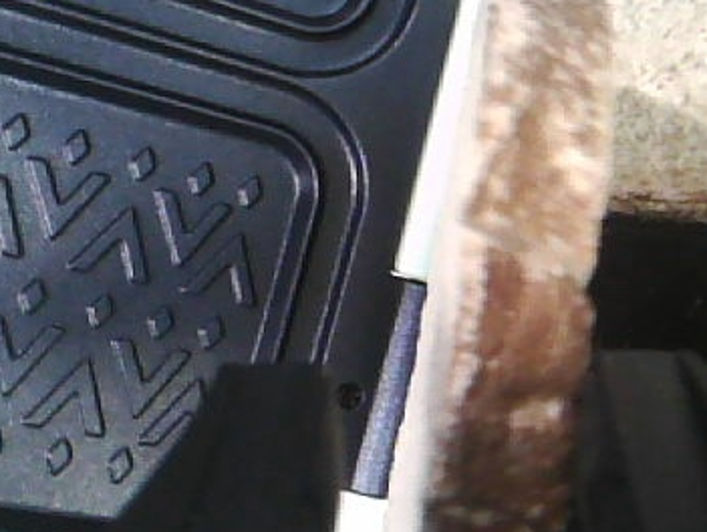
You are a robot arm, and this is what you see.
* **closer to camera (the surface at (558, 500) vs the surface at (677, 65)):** The surface at (558, 500).
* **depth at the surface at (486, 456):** 10 cm.
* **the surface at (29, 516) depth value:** 23 cm.
